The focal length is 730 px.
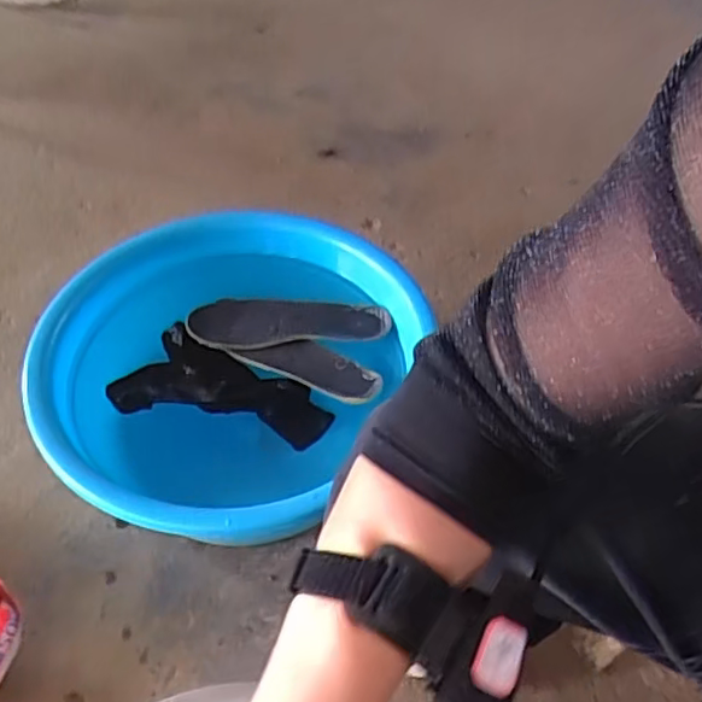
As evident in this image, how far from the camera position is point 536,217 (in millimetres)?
1446

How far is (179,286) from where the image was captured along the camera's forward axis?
0.982m

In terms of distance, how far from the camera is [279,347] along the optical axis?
915 millimetres

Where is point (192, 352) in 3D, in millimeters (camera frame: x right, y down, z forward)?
(-197, 2, 904)

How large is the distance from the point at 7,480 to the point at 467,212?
0.903 metres

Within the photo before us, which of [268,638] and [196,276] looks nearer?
[268,638]

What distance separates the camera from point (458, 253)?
4.170ft

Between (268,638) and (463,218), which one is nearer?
(268,638)

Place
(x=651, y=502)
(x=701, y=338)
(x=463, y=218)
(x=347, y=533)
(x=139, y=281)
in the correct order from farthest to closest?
(x=463, y=218)
(x=139, y=281)
(x=651, y=502)
(x=347, y=533)
(x=701, y=338)

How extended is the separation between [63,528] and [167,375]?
0.232 metres

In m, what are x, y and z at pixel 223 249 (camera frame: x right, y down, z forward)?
(-0.177, -0.142, 1.016)

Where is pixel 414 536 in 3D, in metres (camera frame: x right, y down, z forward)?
(0.027, 0.079, 0.312)

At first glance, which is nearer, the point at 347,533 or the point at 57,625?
the point at 347,533

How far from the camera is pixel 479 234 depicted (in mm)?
1345

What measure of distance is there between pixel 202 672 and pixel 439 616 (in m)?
0.562

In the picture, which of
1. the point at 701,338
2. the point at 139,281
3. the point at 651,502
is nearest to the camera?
the point at 701,338

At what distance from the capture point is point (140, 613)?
2.706ft

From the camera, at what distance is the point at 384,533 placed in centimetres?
31.4

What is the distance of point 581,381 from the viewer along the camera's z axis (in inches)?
11.13

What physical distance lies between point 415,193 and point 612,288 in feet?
3.823

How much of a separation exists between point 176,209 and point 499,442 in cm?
131.0

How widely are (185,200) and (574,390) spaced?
4.327 ft

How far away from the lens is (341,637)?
29.8 cm
